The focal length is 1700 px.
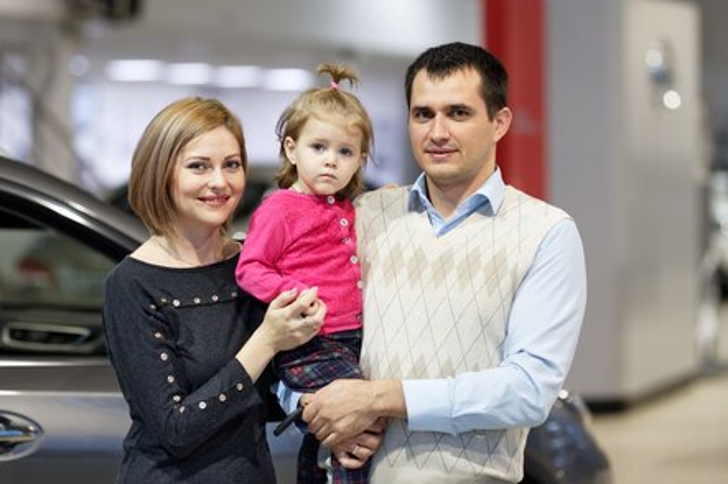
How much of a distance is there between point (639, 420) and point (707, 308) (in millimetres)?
3027

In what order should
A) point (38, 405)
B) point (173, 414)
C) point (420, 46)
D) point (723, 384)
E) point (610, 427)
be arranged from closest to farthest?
point (173, 414)
point (38, 405)
point (610, 427)
point (723, 384)
point (420, 46)

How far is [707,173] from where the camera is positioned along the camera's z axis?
12.5 meters

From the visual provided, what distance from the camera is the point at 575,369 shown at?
10369 millimetres

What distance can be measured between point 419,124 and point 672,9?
8731mm

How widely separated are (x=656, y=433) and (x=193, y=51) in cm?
1194

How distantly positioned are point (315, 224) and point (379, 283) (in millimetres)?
150

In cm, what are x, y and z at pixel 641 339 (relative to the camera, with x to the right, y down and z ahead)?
(173, 61, 1061)

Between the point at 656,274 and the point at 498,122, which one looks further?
the point at 656,274

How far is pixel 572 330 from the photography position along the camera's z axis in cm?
285

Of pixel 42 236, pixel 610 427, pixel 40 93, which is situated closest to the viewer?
pixel 42 236

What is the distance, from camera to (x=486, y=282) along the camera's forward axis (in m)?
2.83

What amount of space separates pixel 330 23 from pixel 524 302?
17756 mm

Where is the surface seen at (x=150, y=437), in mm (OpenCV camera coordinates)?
(-358, 327, 2848)

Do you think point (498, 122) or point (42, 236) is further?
point (42, 236)

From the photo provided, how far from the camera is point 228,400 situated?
110 inches

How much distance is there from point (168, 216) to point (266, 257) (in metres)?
0.18

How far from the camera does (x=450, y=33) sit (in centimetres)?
2336

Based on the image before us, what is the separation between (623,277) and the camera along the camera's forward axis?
10.3 metres

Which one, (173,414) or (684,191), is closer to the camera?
(173,414)

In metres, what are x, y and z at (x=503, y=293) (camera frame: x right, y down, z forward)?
(0.23, 0.09, 2.83)

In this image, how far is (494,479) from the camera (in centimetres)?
288

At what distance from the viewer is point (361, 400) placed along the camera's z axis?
2755 mm
